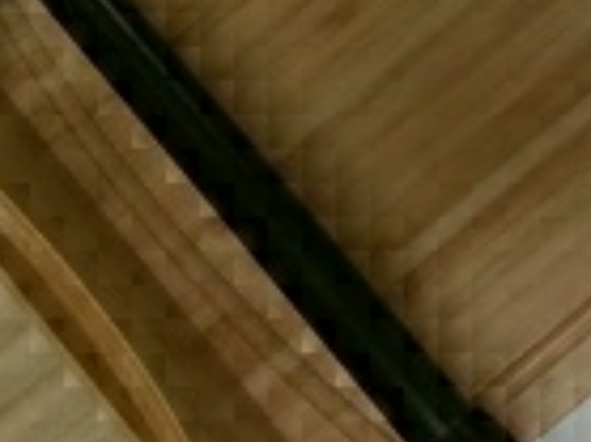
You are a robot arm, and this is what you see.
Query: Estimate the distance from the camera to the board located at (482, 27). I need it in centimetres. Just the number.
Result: 44.6
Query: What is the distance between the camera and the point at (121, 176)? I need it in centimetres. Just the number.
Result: 47.5
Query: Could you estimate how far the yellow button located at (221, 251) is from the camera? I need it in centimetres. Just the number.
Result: Not found.
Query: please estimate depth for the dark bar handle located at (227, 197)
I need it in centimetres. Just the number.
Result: 39.6
